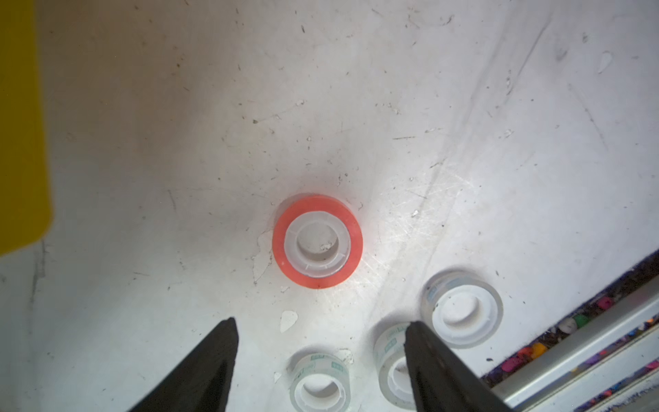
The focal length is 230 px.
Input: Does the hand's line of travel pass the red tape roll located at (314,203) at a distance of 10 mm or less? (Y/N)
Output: N
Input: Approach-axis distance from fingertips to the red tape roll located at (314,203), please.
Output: 6.1 cm
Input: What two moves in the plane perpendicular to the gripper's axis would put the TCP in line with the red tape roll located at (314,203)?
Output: left: 0.6 cm, up: 2.5 cm
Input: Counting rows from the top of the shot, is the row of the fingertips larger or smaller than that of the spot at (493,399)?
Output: smaller
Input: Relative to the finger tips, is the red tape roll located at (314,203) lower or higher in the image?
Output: higher
